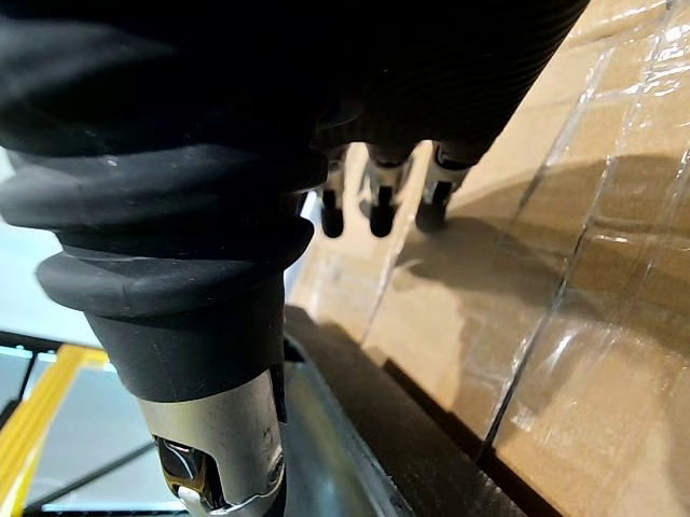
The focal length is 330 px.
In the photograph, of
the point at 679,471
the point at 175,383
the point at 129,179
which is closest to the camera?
the point at 129,179

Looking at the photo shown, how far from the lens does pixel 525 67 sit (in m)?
0.076

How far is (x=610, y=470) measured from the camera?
0.408ft

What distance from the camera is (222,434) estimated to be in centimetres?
9.0

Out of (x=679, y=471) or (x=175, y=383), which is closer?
(x=175, y=383)

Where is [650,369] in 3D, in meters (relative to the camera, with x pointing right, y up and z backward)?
(0.119, -0.037, -0.121)

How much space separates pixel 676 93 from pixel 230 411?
208mm

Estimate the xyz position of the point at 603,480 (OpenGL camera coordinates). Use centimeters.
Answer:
(10.5, -8.3, -12.6)

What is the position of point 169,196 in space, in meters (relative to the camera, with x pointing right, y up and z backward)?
(-0.027, 0.012, -0.053)

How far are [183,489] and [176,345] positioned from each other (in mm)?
54

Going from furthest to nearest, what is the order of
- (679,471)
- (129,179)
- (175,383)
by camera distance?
1. (679,471)
2. (175,383)
3. (129,179)

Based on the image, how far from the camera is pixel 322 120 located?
0.065 meters

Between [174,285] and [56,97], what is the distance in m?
0.032

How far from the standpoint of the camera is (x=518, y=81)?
0.081 metres

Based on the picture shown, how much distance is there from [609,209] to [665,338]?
59 millimetres

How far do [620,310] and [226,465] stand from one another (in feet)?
0.524

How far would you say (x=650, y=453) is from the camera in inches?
4.52

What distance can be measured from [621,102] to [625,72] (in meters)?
0.015

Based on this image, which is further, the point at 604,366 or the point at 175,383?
the point at 604,366

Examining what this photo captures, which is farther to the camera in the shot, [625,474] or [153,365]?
[625,474]

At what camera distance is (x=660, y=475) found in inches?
4.36

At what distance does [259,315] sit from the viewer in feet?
0.262

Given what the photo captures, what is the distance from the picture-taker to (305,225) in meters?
0.073
